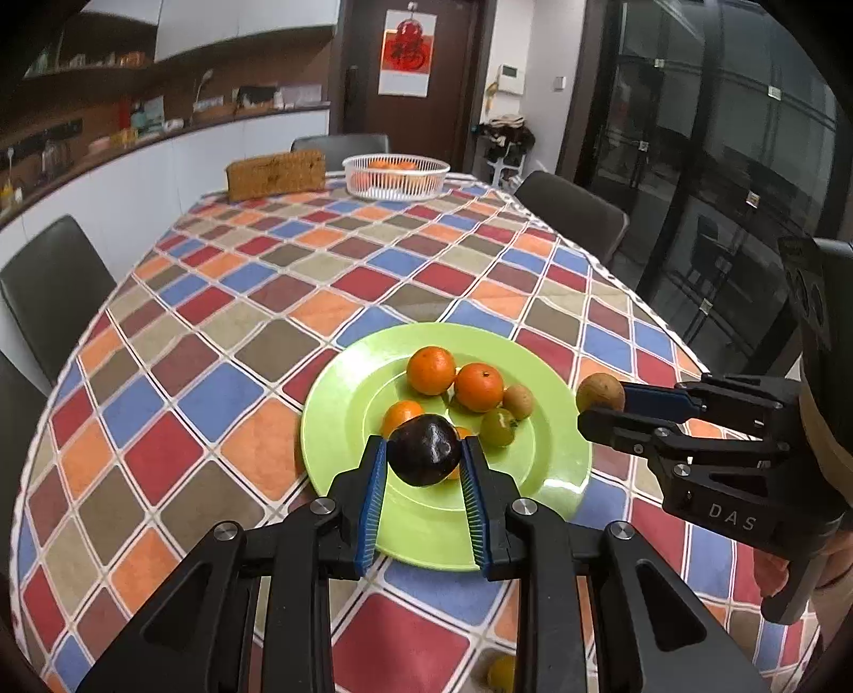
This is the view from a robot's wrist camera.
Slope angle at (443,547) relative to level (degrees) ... 16
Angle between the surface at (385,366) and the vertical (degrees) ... 67
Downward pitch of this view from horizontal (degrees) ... 41
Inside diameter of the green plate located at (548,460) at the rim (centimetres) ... 19.8
